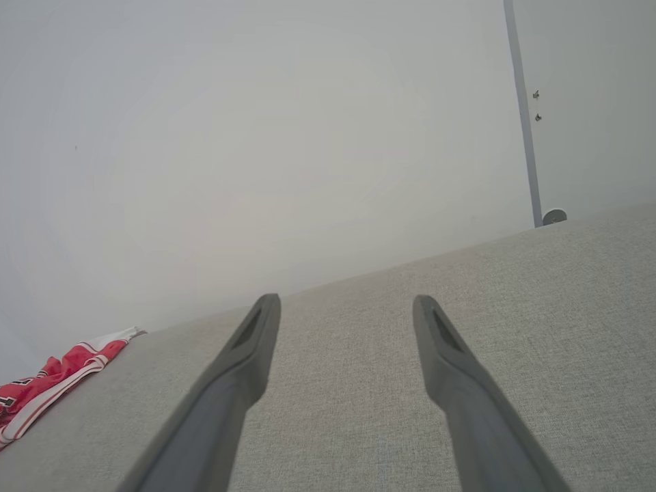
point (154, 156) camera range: 25.7 inches.
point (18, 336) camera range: 37.0 inches.
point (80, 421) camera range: 15.9 inches.
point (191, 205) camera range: 26.9 inches.
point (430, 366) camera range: 3.3 inches.
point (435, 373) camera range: 3.2 inches.
